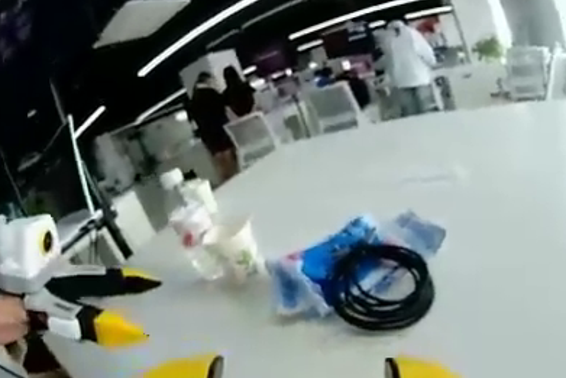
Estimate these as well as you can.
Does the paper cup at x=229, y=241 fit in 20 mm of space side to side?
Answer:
no
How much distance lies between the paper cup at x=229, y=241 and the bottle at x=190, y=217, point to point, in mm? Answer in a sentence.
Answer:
I get 86 mm.
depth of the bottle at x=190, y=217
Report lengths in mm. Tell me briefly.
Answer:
Estimated at 421 mm.
